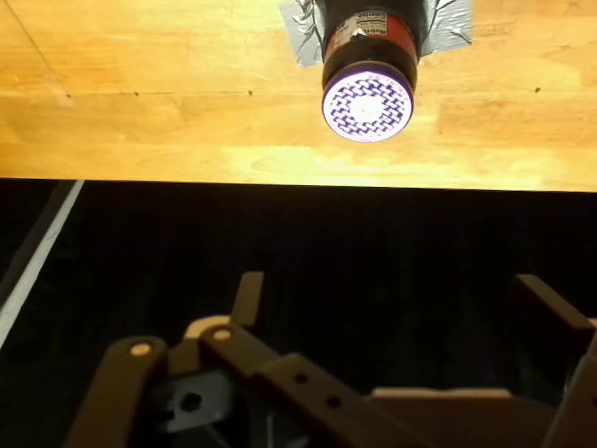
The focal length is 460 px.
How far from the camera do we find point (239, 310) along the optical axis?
13.0cm

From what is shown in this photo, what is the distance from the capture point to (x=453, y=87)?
486 mm

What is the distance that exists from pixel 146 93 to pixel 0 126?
25.2 cm

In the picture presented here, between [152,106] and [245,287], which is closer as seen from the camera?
[245,287]

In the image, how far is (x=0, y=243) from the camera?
0.883m

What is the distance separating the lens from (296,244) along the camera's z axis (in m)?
0.898

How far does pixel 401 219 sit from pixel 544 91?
44.2 centimetres

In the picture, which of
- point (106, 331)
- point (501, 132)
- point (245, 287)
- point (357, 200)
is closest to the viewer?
point (245, 287)

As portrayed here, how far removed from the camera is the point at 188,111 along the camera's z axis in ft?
1.872

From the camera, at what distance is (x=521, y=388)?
68.1 centimetres

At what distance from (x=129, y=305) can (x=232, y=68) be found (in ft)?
1.780

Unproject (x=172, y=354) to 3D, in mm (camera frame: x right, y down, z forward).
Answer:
(-31, 33, 114)

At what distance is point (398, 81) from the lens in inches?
12.97

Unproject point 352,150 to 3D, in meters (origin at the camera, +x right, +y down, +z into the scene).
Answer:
(0.069, -0.093, 0.582)

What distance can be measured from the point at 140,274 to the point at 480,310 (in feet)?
2.076

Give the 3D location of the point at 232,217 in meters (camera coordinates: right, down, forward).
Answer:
(-0.139, -0.014, 0.957)

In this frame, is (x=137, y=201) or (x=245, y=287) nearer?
(x=245, y=287)

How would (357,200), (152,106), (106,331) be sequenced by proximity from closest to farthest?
(152,106), (106,331), (357,200)

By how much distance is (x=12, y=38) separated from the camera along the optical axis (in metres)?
0.522

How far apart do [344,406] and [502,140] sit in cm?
52.2

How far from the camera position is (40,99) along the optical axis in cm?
59.4

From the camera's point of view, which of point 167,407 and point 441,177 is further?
point 441,177

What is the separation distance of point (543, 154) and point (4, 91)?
2.220ft
